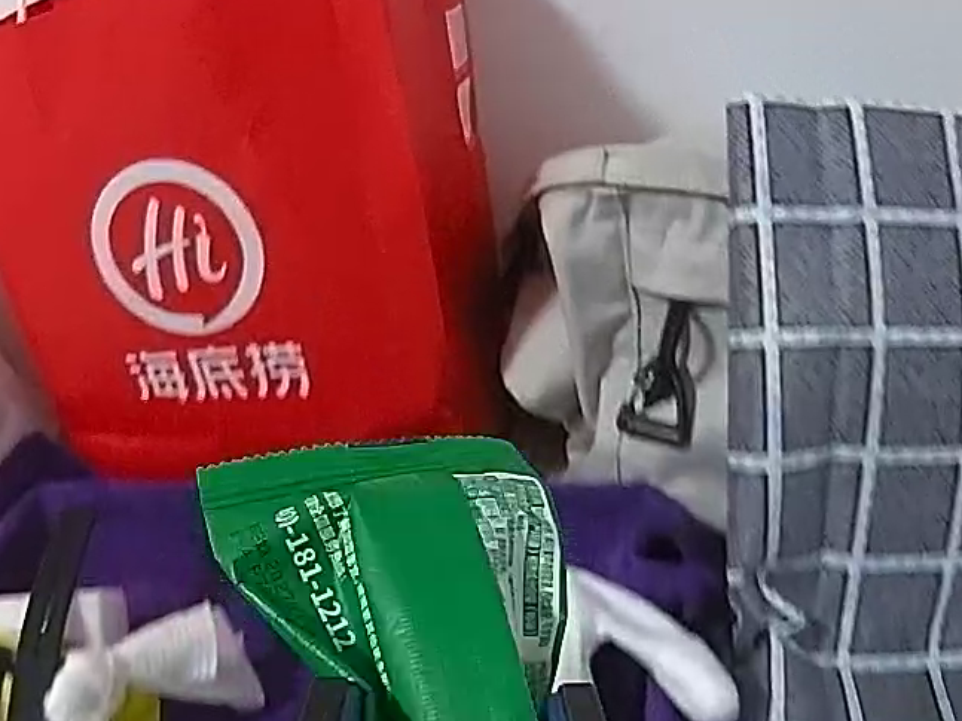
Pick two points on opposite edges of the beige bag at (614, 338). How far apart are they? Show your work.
Real size ≈ 14.4 cm
Edge pixels: (614, 480), (616, 145)
Size in the image = √((616 - 614)² + (480 - 145)²) = 335 px
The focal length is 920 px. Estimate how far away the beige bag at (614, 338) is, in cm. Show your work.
Distance from the camera = focal length · real size / size in the image = 920 · 14.4 / 335 = 39.5 cm
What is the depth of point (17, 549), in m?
0.434
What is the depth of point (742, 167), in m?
0.294
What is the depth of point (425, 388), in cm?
40.6
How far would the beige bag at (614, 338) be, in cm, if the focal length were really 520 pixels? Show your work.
Distance from the camera = focal length · real size / size in the image = 520 · 14.4 / 335 = 22.4 cm
